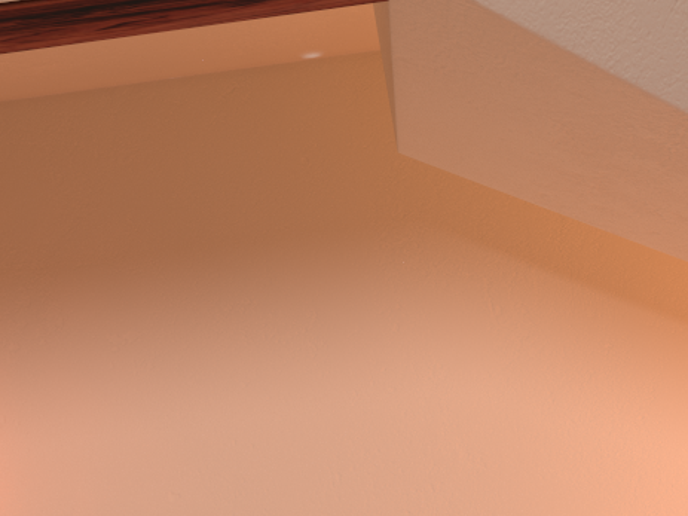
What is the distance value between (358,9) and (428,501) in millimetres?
951

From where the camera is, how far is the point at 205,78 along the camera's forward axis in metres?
2.76

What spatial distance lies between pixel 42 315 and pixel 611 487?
119 cm

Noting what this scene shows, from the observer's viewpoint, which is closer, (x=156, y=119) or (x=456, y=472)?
(x=456, y=472)

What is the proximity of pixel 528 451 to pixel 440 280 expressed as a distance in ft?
1.26

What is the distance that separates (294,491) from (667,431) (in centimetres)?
75

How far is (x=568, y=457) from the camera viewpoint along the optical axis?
2568 mm

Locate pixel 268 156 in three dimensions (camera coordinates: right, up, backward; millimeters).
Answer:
(-153, 202, -2720)

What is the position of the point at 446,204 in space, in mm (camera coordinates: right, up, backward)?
(207, 106, -2679)

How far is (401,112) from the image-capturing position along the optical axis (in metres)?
1.90

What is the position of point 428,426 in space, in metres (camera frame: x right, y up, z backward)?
(0.17, -0.33, -2.59)

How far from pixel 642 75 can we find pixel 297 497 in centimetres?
140

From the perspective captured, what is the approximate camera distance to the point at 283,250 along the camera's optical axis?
8.78 feet

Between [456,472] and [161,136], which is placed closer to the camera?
[456,472]

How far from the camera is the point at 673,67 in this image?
1.42 m

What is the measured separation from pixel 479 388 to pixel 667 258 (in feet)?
1.51

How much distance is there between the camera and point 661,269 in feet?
8.62

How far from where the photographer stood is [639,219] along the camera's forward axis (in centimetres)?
194

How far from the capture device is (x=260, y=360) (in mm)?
2635

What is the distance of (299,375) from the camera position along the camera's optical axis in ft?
8.62
